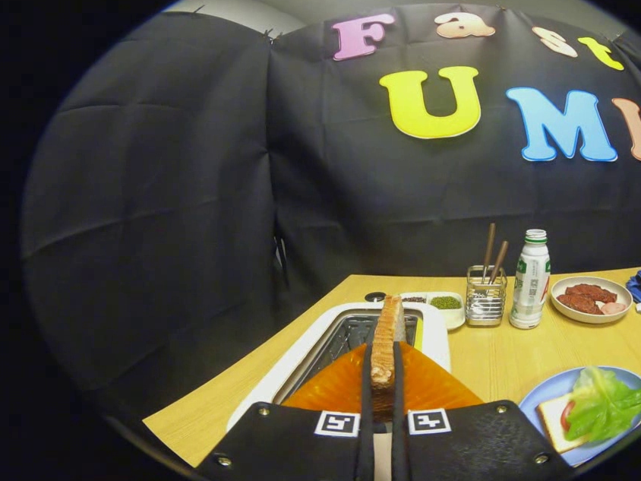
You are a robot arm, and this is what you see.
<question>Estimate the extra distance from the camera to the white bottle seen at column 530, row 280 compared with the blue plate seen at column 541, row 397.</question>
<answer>148 millimeters</answer>
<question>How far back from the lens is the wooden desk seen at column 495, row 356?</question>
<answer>279 millimeters</answer>
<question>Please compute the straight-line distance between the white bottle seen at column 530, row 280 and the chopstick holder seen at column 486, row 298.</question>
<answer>101 millimeters</answer>
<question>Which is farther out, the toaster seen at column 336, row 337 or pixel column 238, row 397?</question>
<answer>Pixel column 238, row 397</answer>
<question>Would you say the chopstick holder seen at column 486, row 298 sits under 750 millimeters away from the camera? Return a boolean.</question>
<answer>True</answer>
